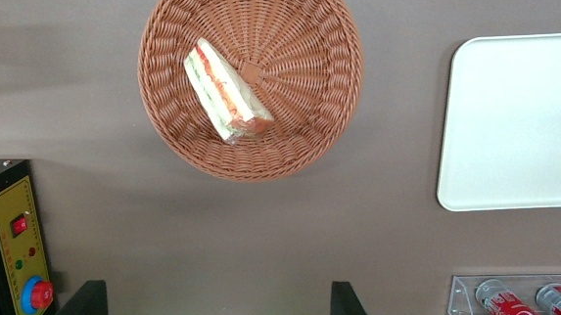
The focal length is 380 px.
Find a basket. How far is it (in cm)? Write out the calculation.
Position in the image: (311, 33)
Edge pixels: (138, 80), (361, 52)
Span in pixels = sqrt((361 - 138)^2 + (80 - 52)^2) = 225 px
Actual span ≈ 29.1 cm
Distance from the camera = focal length * actual span / span in pixels = 380 * 29.1 / 225 = 49.1 cm
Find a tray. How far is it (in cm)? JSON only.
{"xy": [507, 121], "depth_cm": 56.8}
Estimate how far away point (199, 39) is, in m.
0.513
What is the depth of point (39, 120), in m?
0.569
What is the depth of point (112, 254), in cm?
64.1
